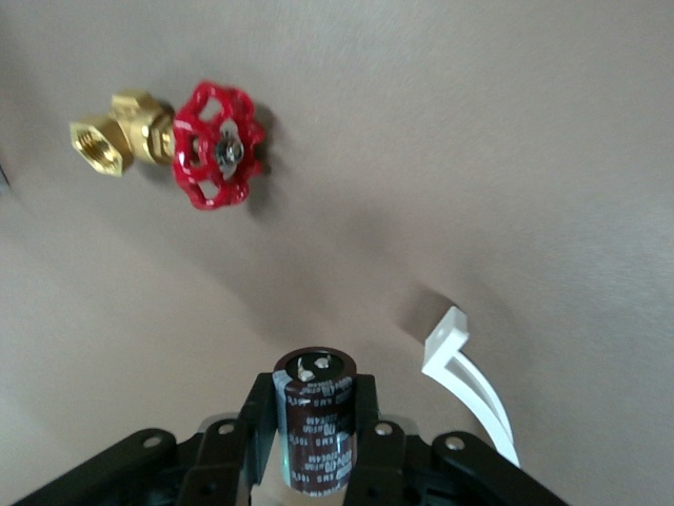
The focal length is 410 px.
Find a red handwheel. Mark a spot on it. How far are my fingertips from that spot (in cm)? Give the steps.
Where the fingertips would meet: at (314, 412), depth ≈ 16.4 cm
Red handwheel: at (214, 152), depth ≈ 15.4 cm
Ahead = object depth - fingertip depth = 15.4 - 16.4 = -1.0 cm
Right of the fingertips ≈ -3.7 cm
Down from the fingertips ≈ -10.2 cm
Distance = sqrt(ahead^2 + right^2 + down^2) = sqrt((-1.0)^2 + (-3.7)^2 + (-10.2)^2) = 10.9 cm
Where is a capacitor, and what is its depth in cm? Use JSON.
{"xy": [314, 378], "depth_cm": 13.9}
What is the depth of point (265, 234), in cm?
20.2
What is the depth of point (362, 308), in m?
0.203
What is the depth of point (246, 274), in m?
0.211
